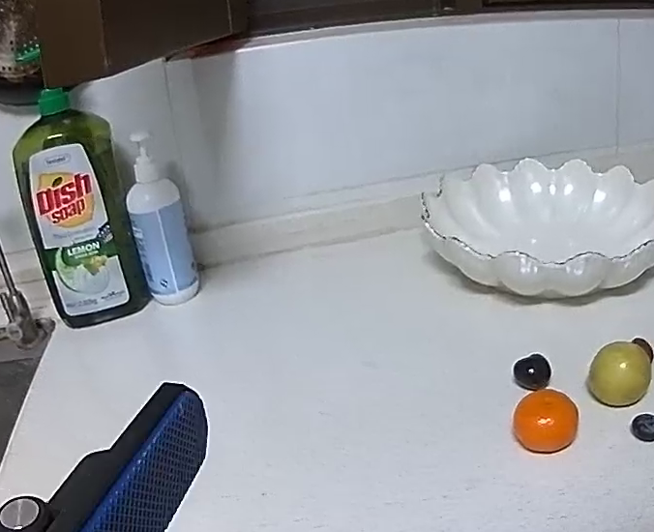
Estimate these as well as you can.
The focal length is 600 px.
Operator: Depth-wise, pixel column 445, row 296 or the tangerine at column 546, row 421: which comes first?
a: pixel column 445, row 296
b: the tangerine at column 546, row 421
Robot: b
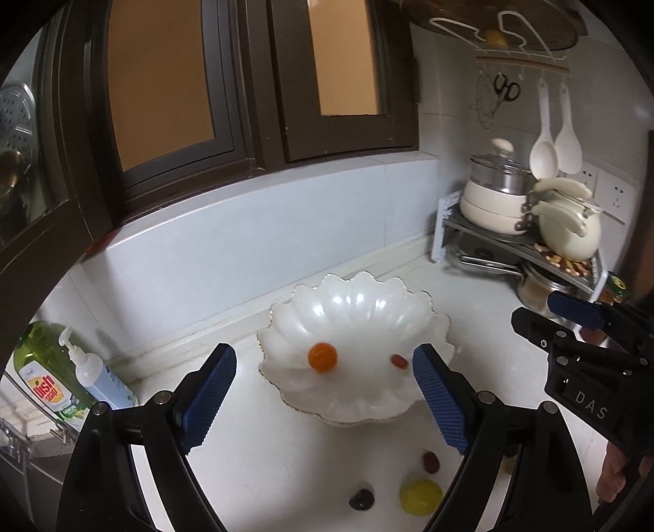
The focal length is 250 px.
Operator: Depth-wise, the white counter at column 254, row 446 or the small red fruit at column 399, row 360: which comes first?
a: the white counter
b: the small red fruit
Robot: a
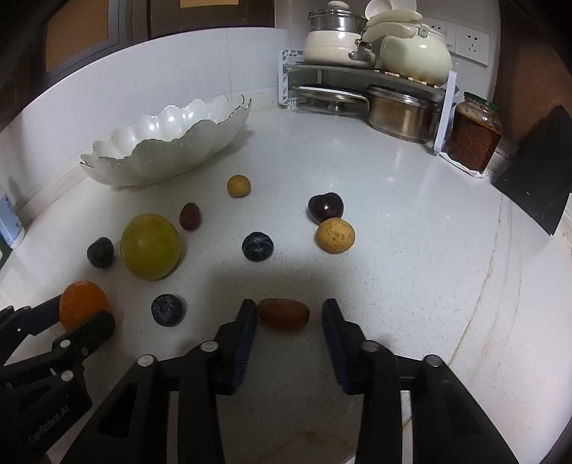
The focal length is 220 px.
Operator: Depth-wise, the dark cherry at column 325, row 206 or the small brown oval fruit at column 283, row 313: which comes first?
a: the small brown oval fruit
b: the dark cherry
Robot: a
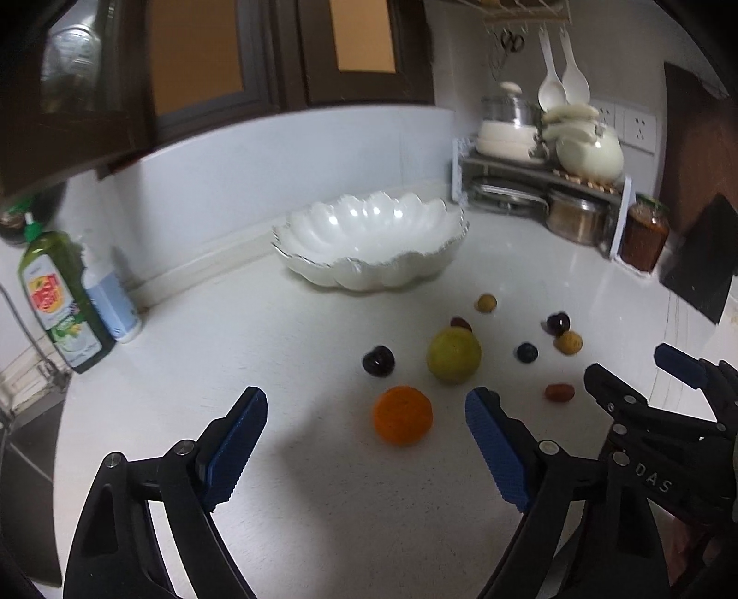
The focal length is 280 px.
Operator: Depth-wise, the green fruit at column 453, row 355 or the white worktop at column 323, row 507: which comes first?
a: the white worktop
b: the green fruit
Robot: a
